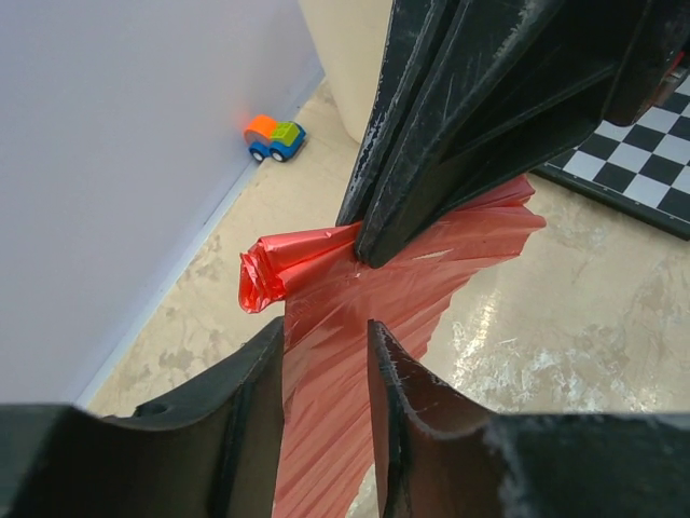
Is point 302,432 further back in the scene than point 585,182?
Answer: no
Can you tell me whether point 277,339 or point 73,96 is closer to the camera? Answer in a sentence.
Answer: Point 277,339 is closer to the camera.
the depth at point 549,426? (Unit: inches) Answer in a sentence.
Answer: It's roughly 1.3 inches from the lens.
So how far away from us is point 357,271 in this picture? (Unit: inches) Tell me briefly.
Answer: 4.9 inches, roughly.
